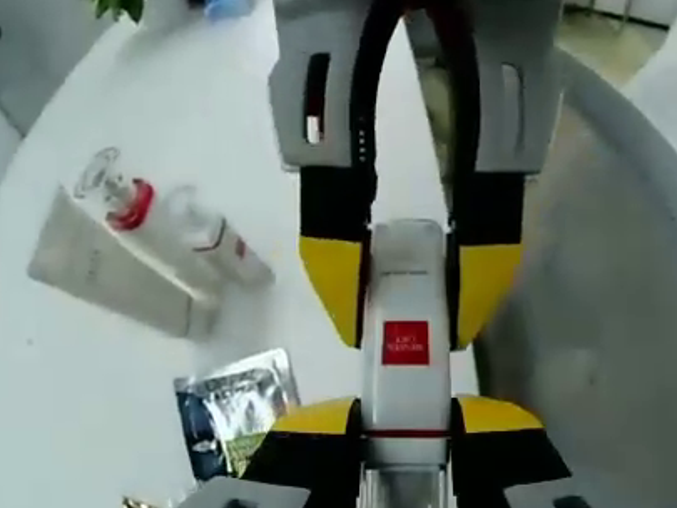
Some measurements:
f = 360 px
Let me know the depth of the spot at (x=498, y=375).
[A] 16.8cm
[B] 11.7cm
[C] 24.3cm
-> C
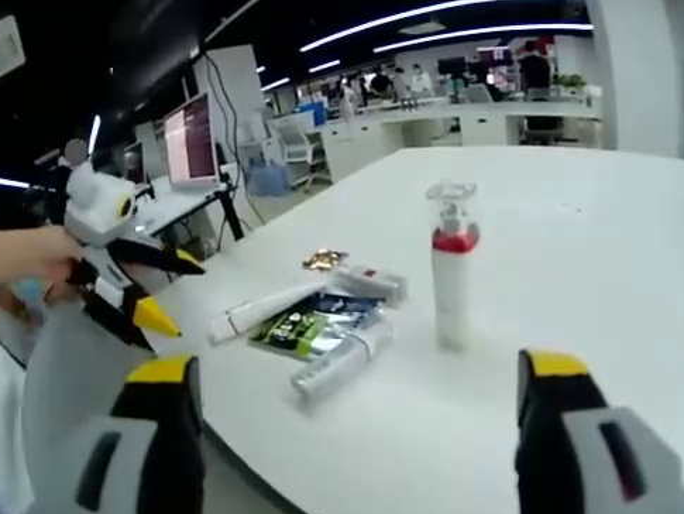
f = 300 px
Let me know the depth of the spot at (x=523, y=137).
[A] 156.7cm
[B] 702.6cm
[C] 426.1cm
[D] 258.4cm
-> D
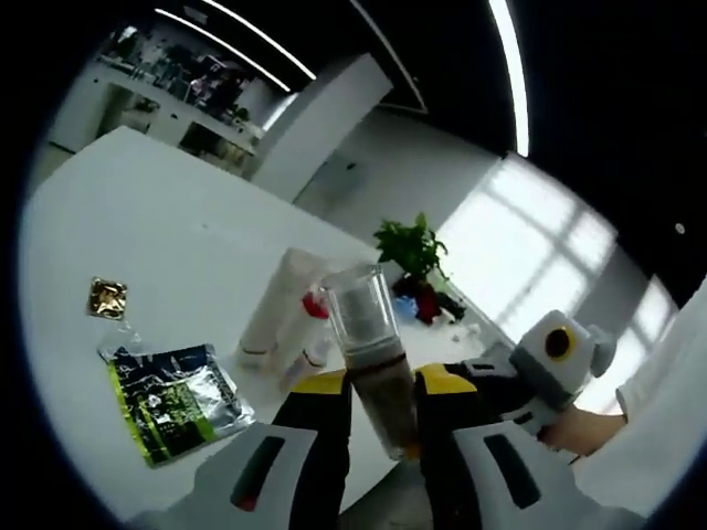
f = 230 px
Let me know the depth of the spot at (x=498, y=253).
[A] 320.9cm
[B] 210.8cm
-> B
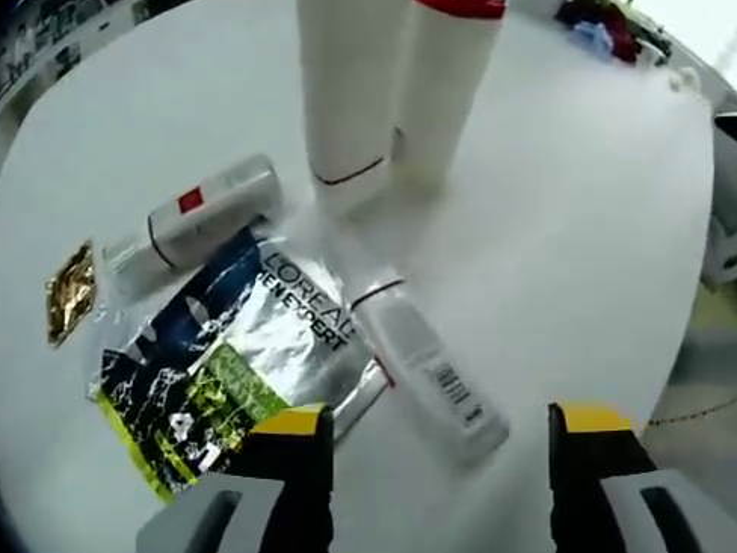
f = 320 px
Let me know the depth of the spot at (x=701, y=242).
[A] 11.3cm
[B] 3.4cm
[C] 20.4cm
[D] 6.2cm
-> C
